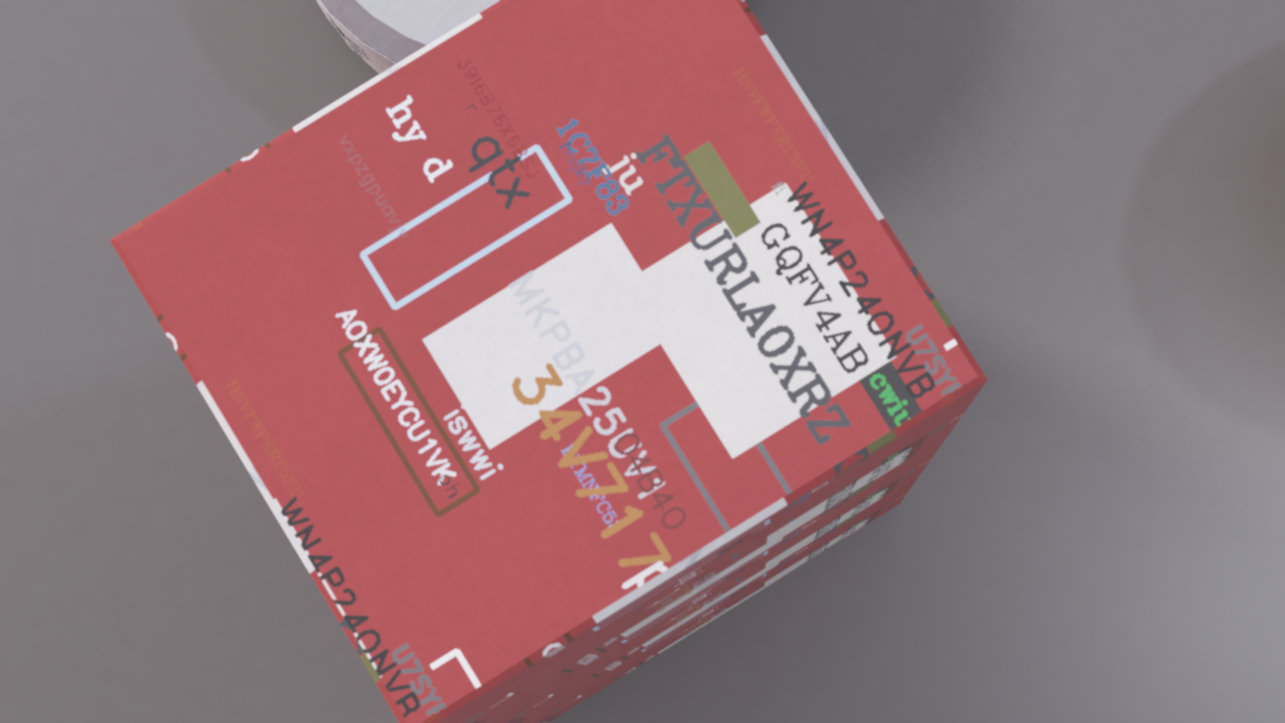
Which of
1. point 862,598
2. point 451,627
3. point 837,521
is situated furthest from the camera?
point 862,598

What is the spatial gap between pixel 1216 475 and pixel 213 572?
0.17 meters

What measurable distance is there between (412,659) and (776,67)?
0.07 meters

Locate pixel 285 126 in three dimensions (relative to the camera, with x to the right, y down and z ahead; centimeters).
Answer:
(-6.3, -4.1, 49.3)

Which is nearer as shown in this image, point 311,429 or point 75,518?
point 311,429

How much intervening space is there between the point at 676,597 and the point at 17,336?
19.1 centimetres

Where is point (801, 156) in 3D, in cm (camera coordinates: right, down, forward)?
(1.7, -2.2, 29.7)

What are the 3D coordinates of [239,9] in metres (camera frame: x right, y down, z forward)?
(-0.071, -0.062, 0.495)

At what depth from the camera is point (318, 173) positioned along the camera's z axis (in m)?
0.30

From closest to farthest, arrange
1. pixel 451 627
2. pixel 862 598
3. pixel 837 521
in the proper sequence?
pixel 451 627
pixel 837 521
pixel 862 598

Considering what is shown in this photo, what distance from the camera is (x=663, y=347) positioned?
0.969ft

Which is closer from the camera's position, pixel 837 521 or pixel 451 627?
pixel 451 627

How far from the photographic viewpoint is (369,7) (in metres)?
0.46

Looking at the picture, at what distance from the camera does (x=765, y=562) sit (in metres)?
0.39

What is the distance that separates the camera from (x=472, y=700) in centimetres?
29.2

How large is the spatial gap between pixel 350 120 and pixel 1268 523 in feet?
0.76

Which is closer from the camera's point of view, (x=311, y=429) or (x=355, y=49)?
(x=311, y=429)

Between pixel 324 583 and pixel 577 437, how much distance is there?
0.101ft

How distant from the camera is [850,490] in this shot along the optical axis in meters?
0.34

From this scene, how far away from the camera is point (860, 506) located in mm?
401

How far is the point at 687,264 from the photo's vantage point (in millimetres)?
296

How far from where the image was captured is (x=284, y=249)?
0.30 m

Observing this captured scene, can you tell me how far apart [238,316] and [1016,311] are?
215 mm
